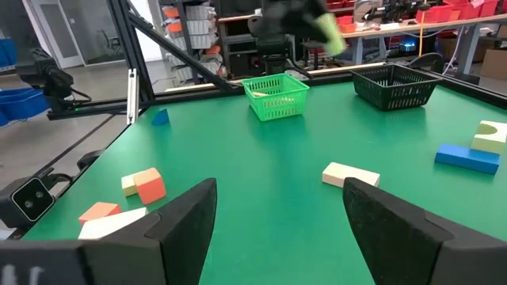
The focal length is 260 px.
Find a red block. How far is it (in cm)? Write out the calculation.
Pixel: (148, 181)
Edge pixels: (144, 171), (155, 200)
Size in pixels = sqrt((155 - 144)**2 + (200 - 171)**2) = 31 px
Actual size ~ 3.9 cm
Depth = focal length * actual size / size in pixels = 260 * 3.9 / 31 = 32.7 cm
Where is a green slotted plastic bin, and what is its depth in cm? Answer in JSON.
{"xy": [282, 104], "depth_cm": 49.2}
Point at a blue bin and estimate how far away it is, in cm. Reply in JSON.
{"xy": [24, 103], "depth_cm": 295.1}
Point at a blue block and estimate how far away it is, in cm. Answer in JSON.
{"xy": [479, 161], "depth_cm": 30.5}
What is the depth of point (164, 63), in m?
3.914
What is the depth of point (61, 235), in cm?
28.6
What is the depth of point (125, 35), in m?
0.587
